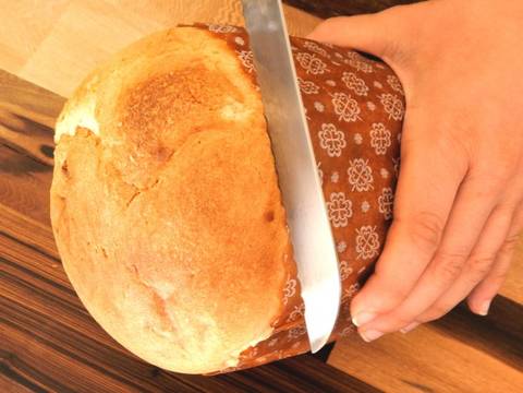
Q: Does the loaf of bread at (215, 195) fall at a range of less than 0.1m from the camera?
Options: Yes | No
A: No
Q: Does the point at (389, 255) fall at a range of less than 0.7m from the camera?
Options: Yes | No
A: Yes
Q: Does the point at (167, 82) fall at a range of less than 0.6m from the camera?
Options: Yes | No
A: Yes
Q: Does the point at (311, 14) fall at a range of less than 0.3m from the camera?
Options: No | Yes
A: No
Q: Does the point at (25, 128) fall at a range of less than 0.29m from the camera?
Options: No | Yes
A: No
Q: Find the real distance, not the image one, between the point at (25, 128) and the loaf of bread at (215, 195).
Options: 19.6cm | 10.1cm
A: 19.6cm
